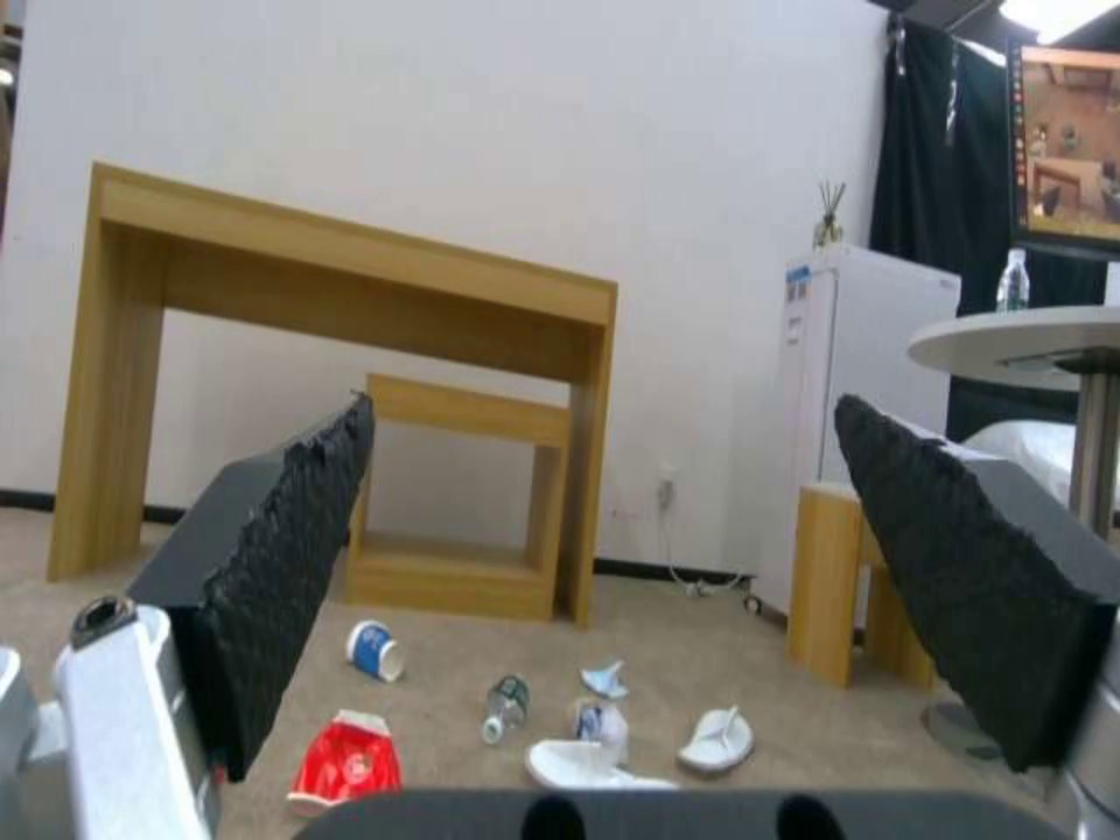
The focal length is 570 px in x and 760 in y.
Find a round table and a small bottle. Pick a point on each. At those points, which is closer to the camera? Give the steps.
Round table: at (1027, 342), depth ~ 125.1 cm
Small bottle: at (505, 706), depth ~ 109.0 cm
Depths: 109.0 < 125.1
Answer: small bottle
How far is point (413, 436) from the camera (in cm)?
223.1
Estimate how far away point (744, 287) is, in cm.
257.8
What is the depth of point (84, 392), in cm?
141.2
